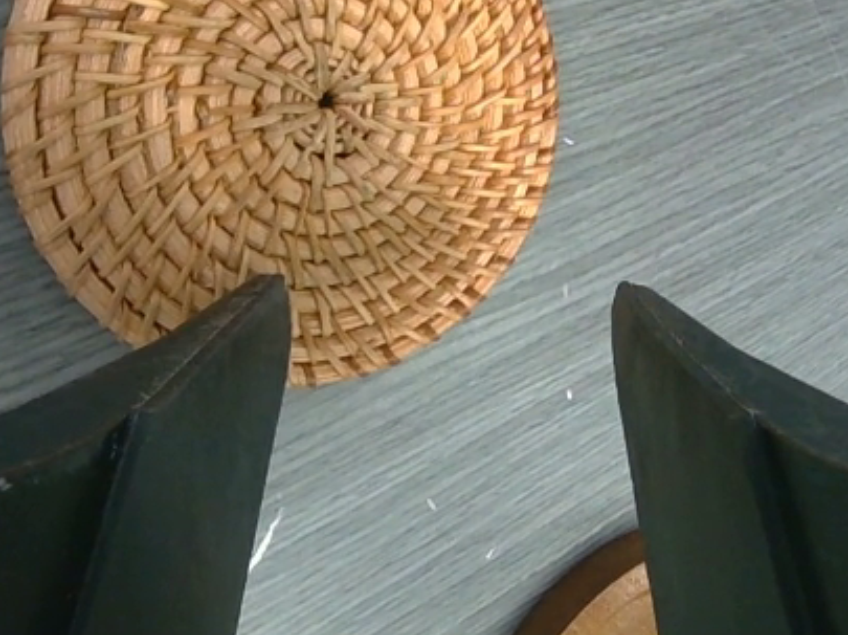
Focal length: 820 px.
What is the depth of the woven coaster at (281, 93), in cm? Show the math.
Physical size ≈ 10.5 cm
Edge pixels: (1, 96), (558, 96)
Apparent size = 558 - 1 = 557 px
Distance = focal length * physical size / apparent size = 820 * 10.5 / 557 = 15.5 cm
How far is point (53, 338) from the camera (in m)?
0.14
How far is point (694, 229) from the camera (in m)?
0.22
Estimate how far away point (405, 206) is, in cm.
16.3
